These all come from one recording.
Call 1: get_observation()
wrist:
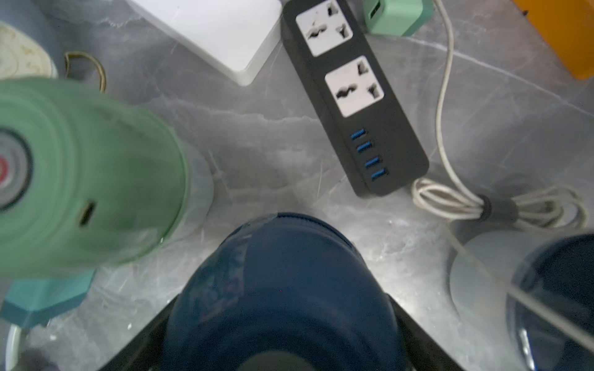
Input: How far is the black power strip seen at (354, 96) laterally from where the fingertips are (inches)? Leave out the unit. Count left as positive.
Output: -1.9
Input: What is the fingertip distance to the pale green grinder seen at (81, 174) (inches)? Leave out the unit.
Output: 3.8
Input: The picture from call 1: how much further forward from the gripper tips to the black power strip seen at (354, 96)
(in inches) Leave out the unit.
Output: 4.1
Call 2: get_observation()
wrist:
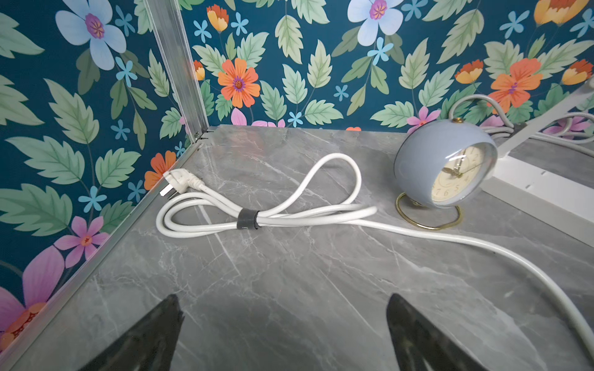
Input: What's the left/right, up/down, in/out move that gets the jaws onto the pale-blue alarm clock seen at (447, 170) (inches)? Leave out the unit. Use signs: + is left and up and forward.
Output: -6.2, 0.4, 5.0
